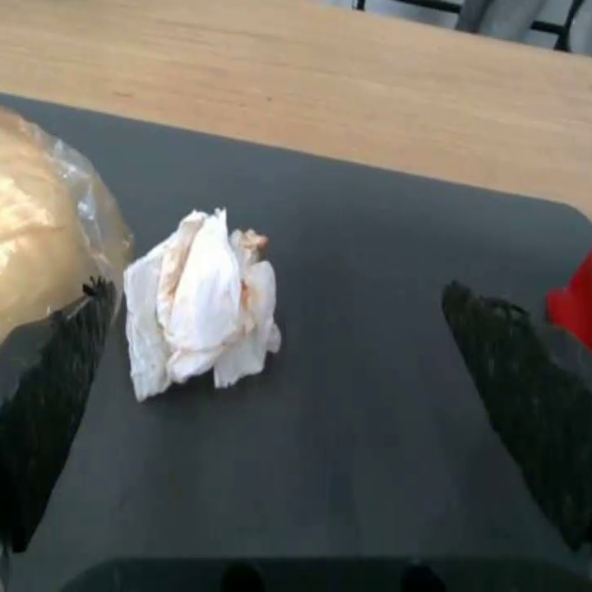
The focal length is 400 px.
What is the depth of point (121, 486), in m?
0.13
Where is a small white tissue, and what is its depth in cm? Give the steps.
Location: (199, 294)
Edges: (126, 310), (275, 295)
Size in pixels = √((275 - 126)² + (310 - 295)²) = 150 px
True size ≈ 5.5 cm
Distance = focal length × true size / size in pixels = 400 × 5.5 / 150 = 14.7 cm
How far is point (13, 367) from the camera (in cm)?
8.0
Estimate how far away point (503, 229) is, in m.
0.25
